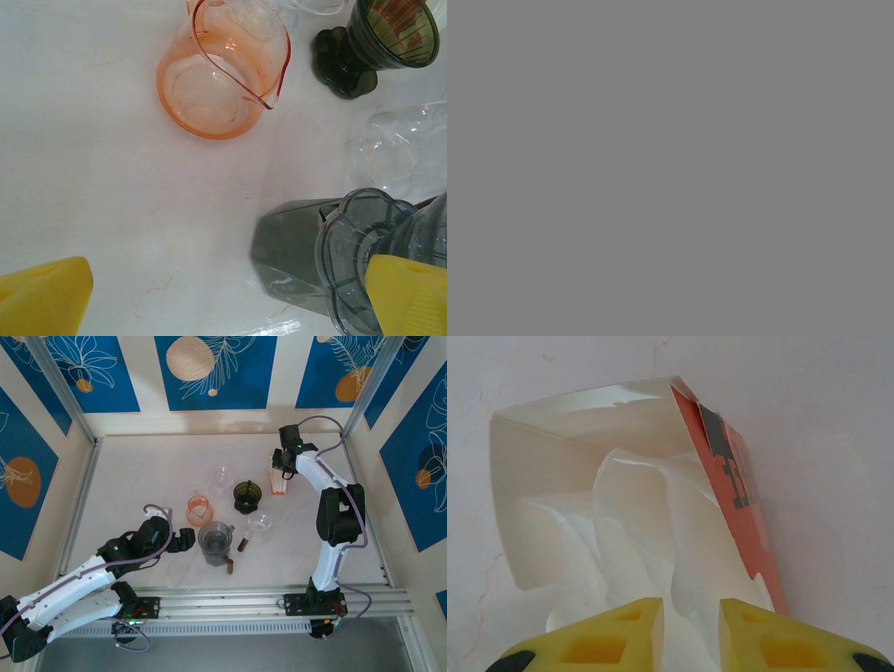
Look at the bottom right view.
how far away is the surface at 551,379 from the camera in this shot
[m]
About 0.232 metres.
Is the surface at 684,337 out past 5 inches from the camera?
yep
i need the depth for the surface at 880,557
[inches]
Close to 7.3 inches.
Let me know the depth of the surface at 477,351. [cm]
It's about 24.5 centimetres away.
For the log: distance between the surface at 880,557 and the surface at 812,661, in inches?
About 5.7 inches, straight-line.
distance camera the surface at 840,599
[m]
It's 0.189 metres away.
